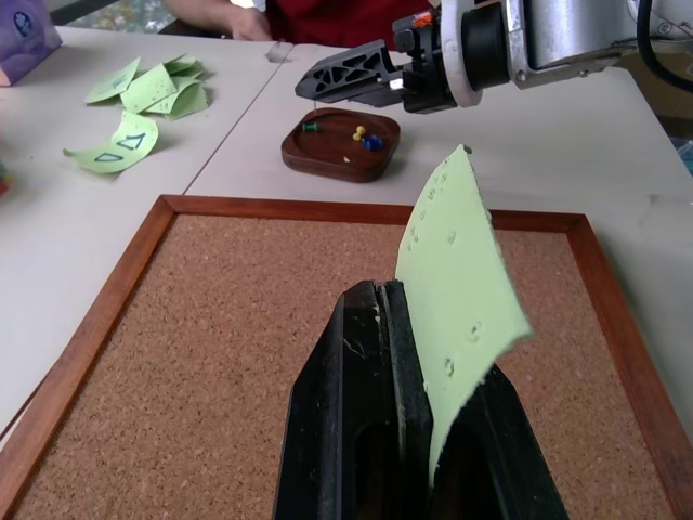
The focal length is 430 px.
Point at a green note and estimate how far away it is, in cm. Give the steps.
Pixel: (135, 135)
Edge pixels: (82, 167), (153, 122)
Size in pixels = sqrt((153 - 82)**2 + (167 - 122)**2) = 84 px
Actual size ~ 7.5 cm
Distance = focal length * actual size / size in pixels = 430 * 7.5 / 84 = 38.4 cm
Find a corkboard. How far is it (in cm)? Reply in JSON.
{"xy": [171, 433], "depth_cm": 19.2}
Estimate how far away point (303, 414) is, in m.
0.062
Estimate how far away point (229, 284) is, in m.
0.254
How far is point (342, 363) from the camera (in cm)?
6.5
